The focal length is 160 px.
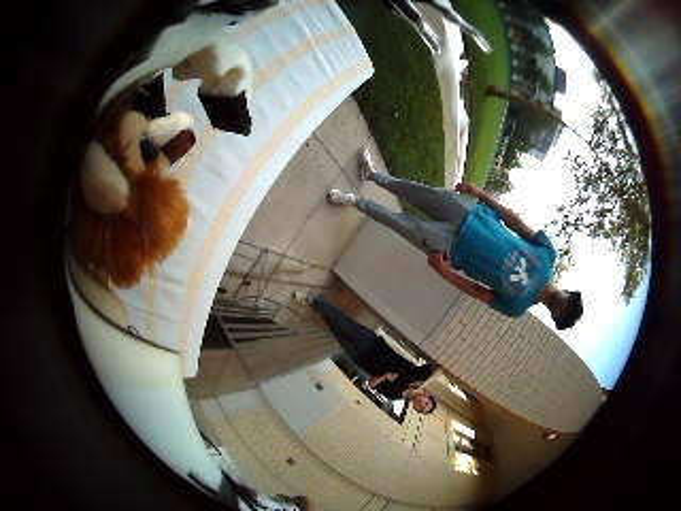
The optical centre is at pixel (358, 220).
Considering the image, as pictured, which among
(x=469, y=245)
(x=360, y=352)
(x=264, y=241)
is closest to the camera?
(x=469, y=245)

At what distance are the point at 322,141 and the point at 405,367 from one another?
1885 millimetres

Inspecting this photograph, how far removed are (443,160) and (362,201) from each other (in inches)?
90.13

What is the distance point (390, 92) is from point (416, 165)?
1.045 meters

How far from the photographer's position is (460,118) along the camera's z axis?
2.264 meters

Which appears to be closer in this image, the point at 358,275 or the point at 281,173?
the point at 281,173

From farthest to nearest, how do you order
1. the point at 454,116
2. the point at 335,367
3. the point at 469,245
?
the point at 335,367
the point at 454,116
the point at 469,245

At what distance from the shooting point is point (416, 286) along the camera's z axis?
4.185ft

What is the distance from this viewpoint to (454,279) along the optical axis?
0.737 m

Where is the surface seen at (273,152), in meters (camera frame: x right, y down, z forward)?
(-0.095, -0.095, 0.159)

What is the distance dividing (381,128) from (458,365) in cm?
203.2

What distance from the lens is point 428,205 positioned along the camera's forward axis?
2.889 ft

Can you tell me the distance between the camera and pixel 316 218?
1206mm

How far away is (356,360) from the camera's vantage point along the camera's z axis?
1267mm

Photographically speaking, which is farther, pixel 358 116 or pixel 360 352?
pixel 360 352

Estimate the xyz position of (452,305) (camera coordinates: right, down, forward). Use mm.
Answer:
(773, 565, 1085)

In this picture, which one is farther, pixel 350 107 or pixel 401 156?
pixel 401 156

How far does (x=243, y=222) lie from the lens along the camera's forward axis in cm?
17.3

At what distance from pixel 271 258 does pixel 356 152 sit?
3.378 ft

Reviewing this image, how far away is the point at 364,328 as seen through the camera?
1382 mm

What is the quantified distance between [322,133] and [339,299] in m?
2.066

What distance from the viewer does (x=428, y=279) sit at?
1247 mm

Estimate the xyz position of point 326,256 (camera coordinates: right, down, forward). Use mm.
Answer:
(-279, 214, 1532)
